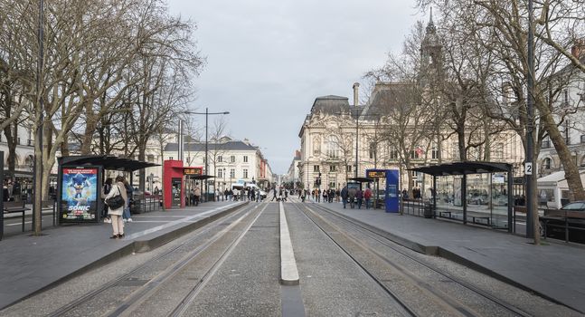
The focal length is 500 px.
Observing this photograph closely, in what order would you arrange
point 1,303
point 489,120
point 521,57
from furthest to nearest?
point 489,120, point 521,57, point 1,303

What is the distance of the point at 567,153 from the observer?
21734mm

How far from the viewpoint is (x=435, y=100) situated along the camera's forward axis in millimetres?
30781

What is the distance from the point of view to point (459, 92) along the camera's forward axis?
80.1 ft

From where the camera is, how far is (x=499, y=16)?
48.2 feet

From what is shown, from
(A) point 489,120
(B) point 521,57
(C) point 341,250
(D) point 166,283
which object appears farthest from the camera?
(A) point 489,120

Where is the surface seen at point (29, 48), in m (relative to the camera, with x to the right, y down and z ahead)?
(-10.08, -4.21, 18.98)

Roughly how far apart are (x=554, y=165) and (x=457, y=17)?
53168mm

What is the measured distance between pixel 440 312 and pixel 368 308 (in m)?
0.96

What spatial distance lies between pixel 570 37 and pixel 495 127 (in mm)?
14021

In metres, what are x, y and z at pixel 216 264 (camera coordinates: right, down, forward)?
(-1.61, 2.25, 10.51)

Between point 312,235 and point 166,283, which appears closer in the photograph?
point 166,283

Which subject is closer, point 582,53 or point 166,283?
point 166,283

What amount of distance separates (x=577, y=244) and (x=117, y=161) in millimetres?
17097

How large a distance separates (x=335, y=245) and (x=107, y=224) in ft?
31.0

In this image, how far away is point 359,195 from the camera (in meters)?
38.6

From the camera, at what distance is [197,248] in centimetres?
1337

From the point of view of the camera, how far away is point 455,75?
86.3 feet

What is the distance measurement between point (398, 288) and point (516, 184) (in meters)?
32.9

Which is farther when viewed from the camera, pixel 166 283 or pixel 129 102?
pixel 129 102

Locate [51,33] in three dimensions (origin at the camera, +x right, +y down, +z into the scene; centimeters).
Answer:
(-786, -405, 1614)

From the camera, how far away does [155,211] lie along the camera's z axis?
30.0 metres

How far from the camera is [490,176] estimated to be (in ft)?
61.7
